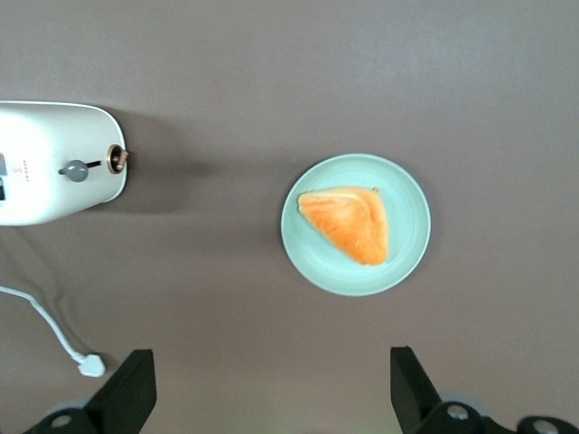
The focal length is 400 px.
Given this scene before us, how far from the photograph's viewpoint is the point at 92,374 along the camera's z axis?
2.158 feet

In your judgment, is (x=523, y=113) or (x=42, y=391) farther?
(x=42, y=391)

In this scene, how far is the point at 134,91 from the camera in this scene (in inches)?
21.60

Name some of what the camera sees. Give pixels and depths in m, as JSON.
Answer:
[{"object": "toaster", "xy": [44, 161], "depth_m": 0.421}]

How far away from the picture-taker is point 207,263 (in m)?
0.604

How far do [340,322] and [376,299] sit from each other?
0.065 meters

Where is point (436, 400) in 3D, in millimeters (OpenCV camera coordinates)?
(39, 49, 106)

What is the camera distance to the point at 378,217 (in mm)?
525

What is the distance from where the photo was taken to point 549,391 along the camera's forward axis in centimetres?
59.3

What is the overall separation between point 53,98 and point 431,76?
0.517 m

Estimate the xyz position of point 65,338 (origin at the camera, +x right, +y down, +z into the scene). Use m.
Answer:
(-0.367, 0.200, 0.666)

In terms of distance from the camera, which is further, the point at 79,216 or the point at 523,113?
the point at 79,216

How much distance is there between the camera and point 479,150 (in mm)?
511

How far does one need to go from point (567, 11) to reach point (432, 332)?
0.453 m

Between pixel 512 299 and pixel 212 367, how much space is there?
18.46 inches

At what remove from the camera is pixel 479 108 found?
49.8 centimetres

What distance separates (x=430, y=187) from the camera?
1.746ft

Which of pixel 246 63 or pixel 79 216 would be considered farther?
pixel 79 216
